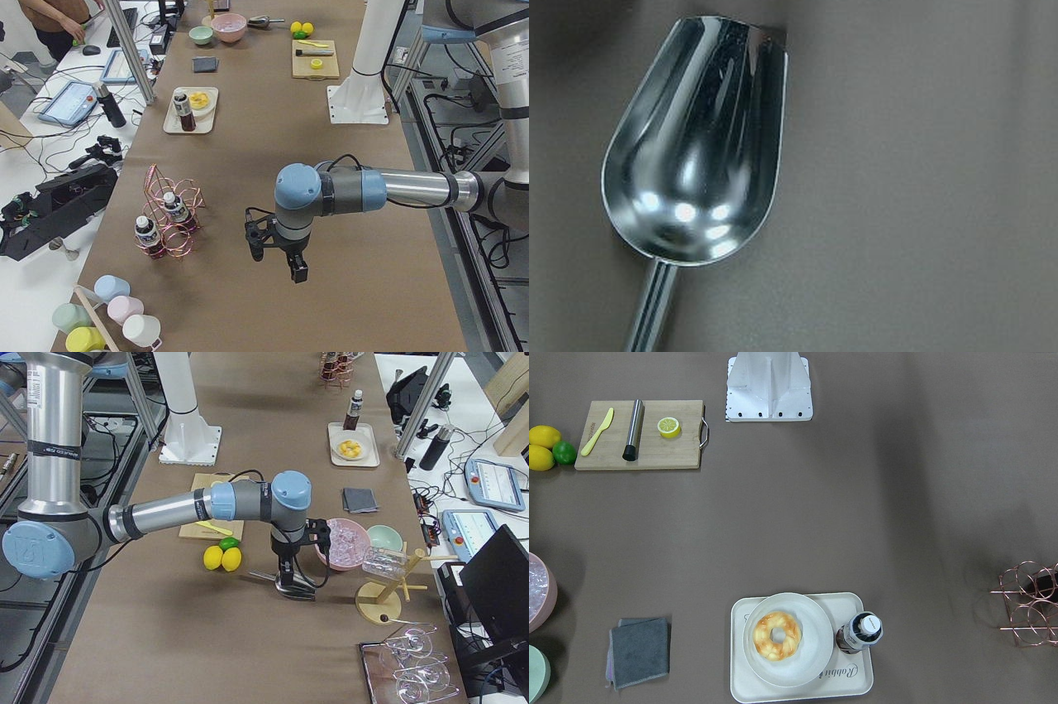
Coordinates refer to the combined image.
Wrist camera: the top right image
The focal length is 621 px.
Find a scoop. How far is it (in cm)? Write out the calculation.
Position in the image: (700, 145)
Endpoints: (607, 213), (760, 226)
Size in pixels = sqrt((760 - 607)^2 + (226 - 213)^2) = 154 px
Actual size ≈ 8.4 cm
Depth = focal length * actual size / size in pixels = 621 * 8.4 / 154 = 33.9 cm
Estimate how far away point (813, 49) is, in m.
0.372
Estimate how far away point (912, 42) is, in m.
0.374
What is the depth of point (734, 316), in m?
0.371
